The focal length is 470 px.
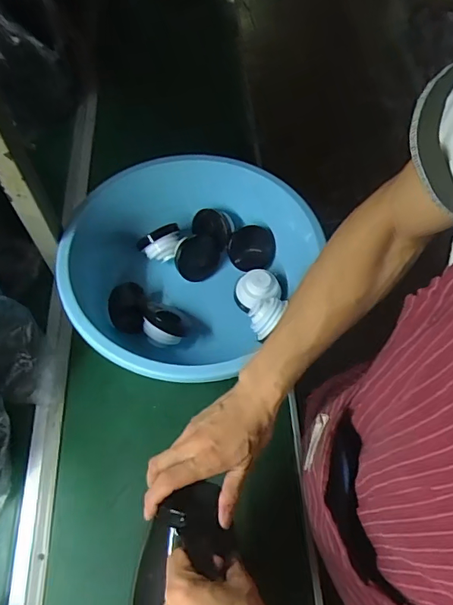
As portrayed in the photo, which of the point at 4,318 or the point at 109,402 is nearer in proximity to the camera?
the point at 4,318

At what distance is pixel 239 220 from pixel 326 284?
40.0cm

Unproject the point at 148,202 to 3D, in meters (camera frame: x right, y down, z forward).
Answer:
(-0.125, -0.160, 0.745)

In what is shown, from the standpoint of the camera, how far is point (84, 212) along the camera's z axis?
2.340 feet

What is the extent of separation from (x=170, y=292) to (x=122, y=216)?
0.142 m

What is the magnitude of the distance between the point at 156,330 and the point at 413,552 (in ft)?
1.416

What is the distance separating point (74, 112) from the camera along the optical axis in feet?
2.975

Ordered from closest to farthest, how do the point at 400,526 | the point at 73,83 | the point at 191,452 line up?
the point at 400,526 → the point at 191,452 → the point at 73,83

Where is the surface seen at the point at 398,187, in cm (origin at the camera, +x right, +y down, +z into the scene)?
(13.8, -9.2, 37.6)

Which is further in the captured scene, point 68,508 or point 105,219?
point 105,219

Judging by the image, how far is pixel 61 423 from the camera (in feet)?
2.123

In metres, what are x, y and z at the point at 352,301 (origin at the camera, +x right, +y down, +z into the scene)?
(0.114, -0.001, 0.424)

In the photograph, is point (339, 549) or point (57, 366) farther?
point (57, 366)

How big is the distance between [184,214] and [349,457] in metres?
0.463

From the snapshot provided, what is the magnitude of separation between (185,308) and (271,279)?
14.2cm

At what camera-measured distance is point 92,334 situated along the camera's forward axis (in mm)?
575

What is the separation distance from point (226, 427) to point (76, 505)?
284 millimetres

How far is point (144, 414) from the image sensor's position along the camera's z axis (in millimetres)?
672

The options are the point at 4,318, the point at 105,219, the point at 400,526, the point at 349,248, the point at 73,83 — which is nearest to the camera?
the point at 400,526

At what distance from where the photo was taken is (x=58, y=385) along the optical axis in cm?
65.8

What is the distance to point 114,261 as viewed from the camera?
2.500 ft

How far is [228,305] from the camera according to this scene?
0.733 meters

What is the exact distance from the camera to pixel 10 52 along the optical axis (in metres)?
0.794
